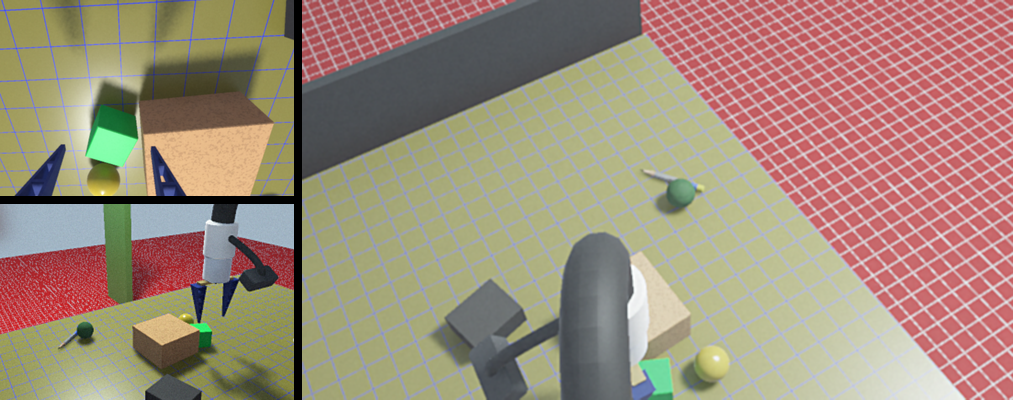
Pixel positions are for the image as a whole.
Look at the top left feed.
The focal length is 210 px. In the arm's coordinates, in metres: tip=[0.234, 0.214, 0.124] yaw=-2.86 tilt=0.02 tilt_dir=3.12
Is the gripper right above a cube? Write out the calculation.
Cube: pixel (112, 136)
Going straight down, the gripper lands at: (111, 99)
Offset right in the picture ~ 0.002 m
Offset up in the picture ~ -0.018 m
Picture right, in the arm's axes = (cos(yaw), sin(yaw)) = (cos(-2.86), sin(-2.86)) = (-0.961, -0.278)
Picture up, in the arm's axes = (-sin(yaw), cos(yaw)) = (0.278, -0.961)
Move = offset right * picture right + offset up * picture up = 0.002 * (-0.961, -0.278) + (-0.018) * (0.278, -0.961) = (-0.007, 0.017) m
Target = tip + move = (0.234, 0.214) + (-0.007, 0.017) = (0.227, 0.231) m
Length of the move = sqrt((-0.007)**2 + 0.017**2) = 0.018 m
Lined up (within 0.02 m)? 0.018 < 0.02, so yes
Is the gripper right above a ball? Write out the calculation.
Ball: pixel (103, 181)
Going straight down, the gripper lands at: (111, 99)
Offset right in the picture ~ -0.010 m
Offset up in the picture ~ -0.092 m
Picture right, in the arm's axes = (cos(yaw), sin(yaw)) = (cos(-2.86), sin(-2.86)) = (-0.961, -0.278)
Picture up, in the arm's axes = (-sin(yaw), cos(yaw)) = (0.278, -0.961)
Move = offset right * picture right + offset up * picture up = -0.010 * (-0.961, -0.278) + (-0.092) * (0.278, -0.961) = (-0.016, 0.091) m
Target = tip + move = (0.234, 0.214) + (-0.016, 0.091) = (0.218, 0.305) m
Length of the move = sqrt((-0.016)**2 + 0.091**2) = 0.092 m
Lined up (within 0.02 m)? 0.092 >= 0.02, so no
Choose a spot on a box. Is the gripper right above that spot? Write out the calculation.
Box: pixel (205, 145)
Going straight down, the gripper lands at: (111, 99)
Offset right in the picture ~ 0.088 m
Offset up in the picture ~ -0.013 m
Picture right, in the arm's axes = (cos(yaw), sin(yaw)) = (cos(-2.86), sin(-2.86)) = (-0.961, -0.278)
Picture up, in the arm's axes = (-sin(yaw), cos(yaw)) = (0.278, -0.961)
Move = offset right * picture right + offset up * picture up = 0.088 * (-0.961, -0.278) + (-0.013) * (0.278, -0.961) = (-0.088, -0.012) m
Target = tip + move = (0.234, 0.214) + (-0.088, -0.012) = (0.146, 0.202) m
Length of the move = sqrt((-0.088)**2 + (-0.012)**2) = 0.089 m
Lined up (within 0.02 m)? 0.089 >= 0.02, so no
